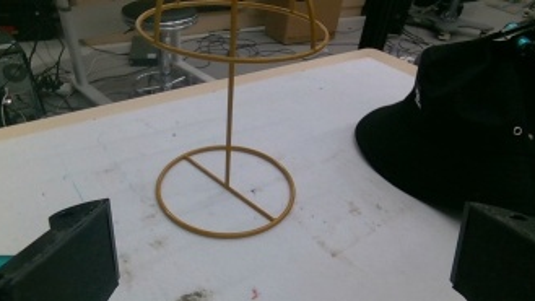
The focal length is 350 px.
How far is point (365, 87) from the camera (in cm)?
65.7
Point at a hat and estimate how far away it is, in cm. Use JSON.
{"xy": [452, 142], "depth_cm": 40.5}
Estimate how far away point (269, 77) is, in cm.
66.2
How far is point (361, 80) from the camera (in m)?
0.682
